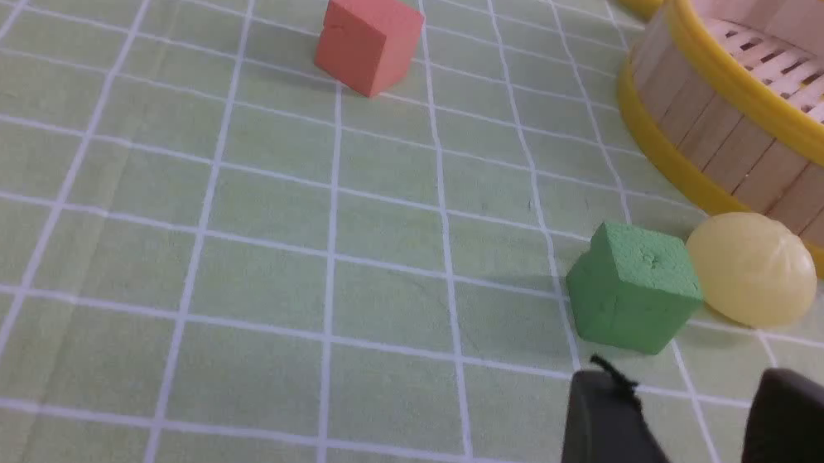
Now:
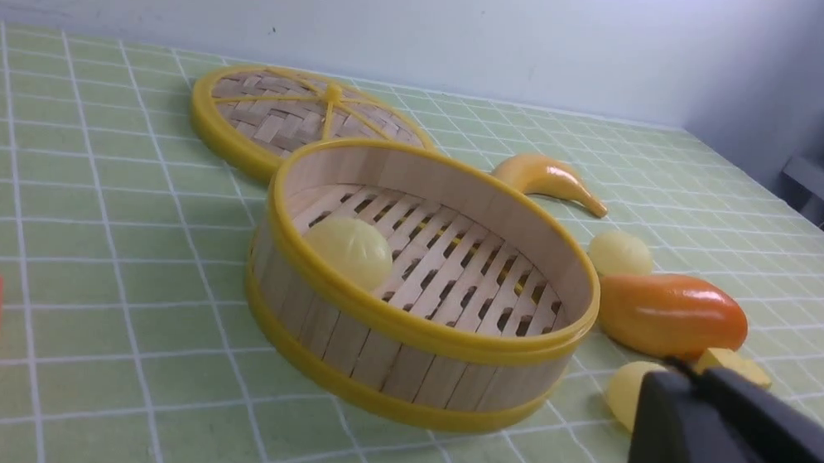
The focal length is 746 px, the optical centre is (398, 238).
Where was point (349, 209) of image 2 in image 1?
[735, 45]
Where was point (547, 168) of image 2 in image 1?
out of view
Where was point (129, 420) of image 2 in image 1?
[513, 175]
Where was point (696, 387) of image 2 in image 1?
on the gripper
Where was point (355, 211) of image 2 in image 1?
[741, 48]
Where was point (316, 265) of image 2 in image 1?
[726, 63]
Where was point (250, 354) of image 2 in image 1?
[622, 154]
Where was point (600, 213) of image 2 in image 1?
out of view
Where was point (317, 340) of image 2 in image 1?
[703, 149]
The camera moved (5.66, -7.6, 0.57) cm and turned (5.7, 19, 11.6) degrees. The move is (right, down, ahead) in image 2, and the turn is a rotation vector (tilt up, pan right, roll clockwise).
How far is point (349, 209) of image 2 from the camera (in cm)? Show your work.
Match in image 1: (735, 45)
Lens distortion: small
With the camera's turn undone = (735, 45) rotated by (-5.7, -19, -11.6) degrees = (432, 101)
Shift in y = 101 - 209 = -108 px
Pixels from centre = 101 - 238 = -137 px
Depth = (focal length * move down - pixels from centre * move ahead) / shift = (746 * (-7.6) - (-137) * 0.57) / (-108) = (-5669.6 - (-78.09)) / (-108) = -5591.51 / (-108) = 51.8 cm
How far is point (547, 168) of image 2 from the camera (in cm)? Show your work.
Match in image 1: out of view, so can't triangulate
Estimated depth ~ 71.6 cm
